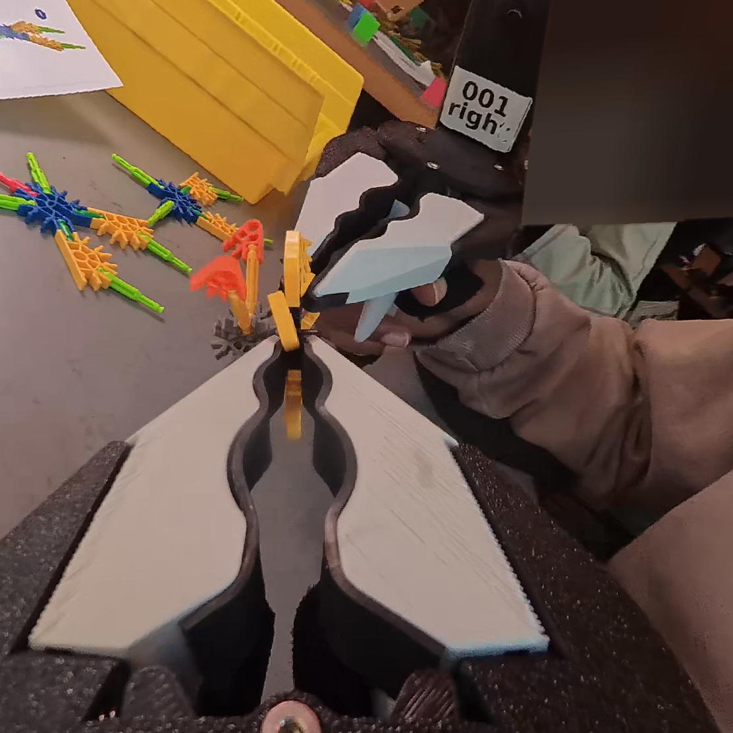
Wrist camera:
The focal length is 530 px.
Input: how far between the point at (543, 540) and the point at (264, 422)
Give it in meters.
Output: 0.053 m
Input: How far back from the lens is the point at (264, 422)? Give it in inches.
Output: 4.0 in
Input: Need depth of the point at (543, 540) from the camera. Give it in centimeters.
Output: 8.1 cm
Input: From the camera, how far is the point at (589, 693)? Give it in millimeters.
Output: 61 mm
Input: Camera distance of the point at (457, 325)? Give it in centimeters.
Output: 33.1 cm
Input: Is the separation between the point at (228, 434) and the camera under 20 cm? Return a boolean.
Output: true
